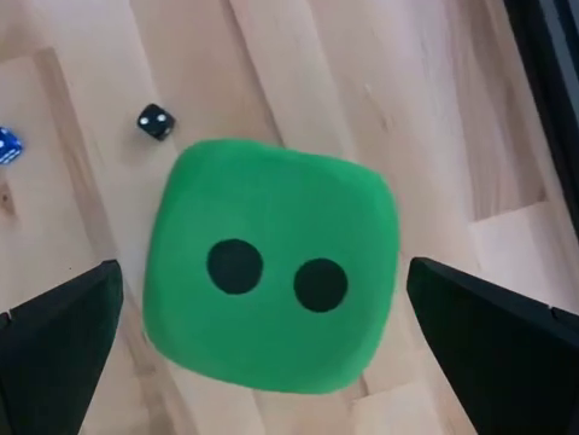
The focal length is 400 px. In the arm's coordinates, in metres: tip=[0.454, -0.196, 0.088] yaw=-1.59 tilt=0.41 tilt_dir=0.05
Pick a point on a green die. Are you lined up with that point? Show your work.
Green die: at (272, 261)
Spot straight below the gripper: (275, 278)
Gap right in the picture ≈ -0.001 m
Gap up in the picture ≈ 0.006 m
Picture right, in the arm's axes = (cos(yaw), sin(yaw)) = (cos(-1.59), sin(-1.59)) = (-0.019, -1.000)
Picture up, in the arm's axes = (-sin(yaw), cos(yaw)) = (1.000, -0.019)
Move = gap right × picture right + gap up × picture up = -0.001 × (-0.019, -1.000) + 0.006 × (1.000, -0.019) = (0.006, 0.001) m
New position = tip + move = (0.454, -0.196) + (0.006, 0.001) = (0.460, -0.195) m
Distance to move = √(0.006² + 0.001²) = 0.006 m
Lined up (within 0.02 m)? 0.006 < 0.02, so yes
